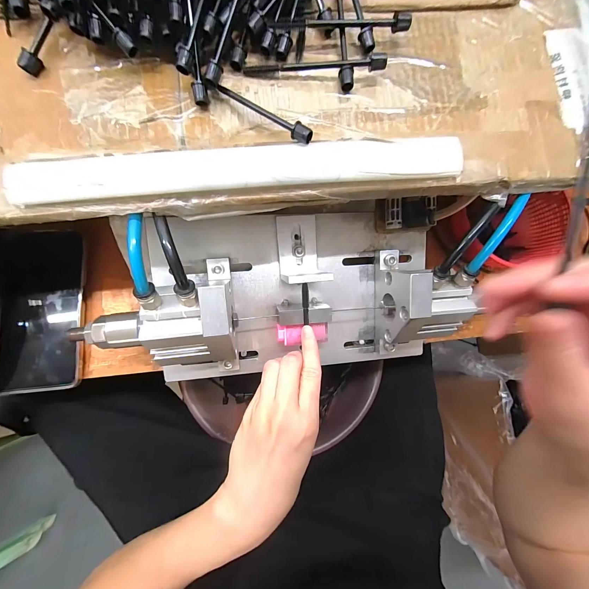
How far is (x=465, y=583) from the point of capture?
0.69m

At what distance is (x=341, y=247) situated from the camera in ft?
0.91

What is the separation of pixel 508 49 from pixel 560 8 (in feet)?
0.19

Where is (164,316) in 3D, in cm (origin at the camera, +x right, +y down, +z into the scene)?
(-9.9, 1.7, 20.9)

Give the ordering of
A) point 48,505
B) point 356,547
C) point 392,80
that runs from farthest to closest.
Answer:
1. point 48,505
2. point 356,547
3. point 392,80

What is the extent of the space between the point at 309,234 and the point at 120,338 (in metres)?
0.19

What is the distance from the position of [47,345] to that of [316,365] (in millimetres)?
268

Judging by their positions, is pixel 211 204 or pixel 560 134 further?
pixel 560 134

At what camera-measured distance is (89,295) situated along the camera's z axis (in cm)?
29.5

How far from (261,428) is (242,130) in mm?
220

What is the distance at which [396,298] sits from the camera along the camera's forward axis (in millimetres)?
248

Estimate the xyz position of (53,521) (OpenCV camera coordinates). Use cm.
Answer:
(-76.5, 72.4, 86.6)

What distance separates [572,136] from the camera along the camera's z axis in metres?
0.22

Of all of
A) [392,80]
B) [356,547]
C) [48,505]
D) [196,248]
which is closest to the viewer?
[392,80]

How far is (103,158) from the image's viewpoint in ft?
0.57

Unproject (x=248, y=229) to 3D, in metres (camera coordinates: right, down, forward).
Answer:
(-0.044, -0.061, 0.264)

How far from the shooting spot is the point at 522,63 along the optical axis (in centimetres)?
22.0

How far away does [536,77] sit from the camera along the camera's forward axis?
0.719 ft

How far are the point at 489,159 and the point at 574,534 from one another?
0.31 meters

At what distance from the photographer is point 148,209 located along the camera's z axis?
0.18 meters

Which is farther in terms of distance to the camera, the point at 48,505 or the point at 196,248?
the point at 48,505

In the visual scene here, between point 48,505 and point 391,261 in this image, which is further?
point 48,505

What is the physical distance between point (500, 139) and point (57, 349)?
0.43m
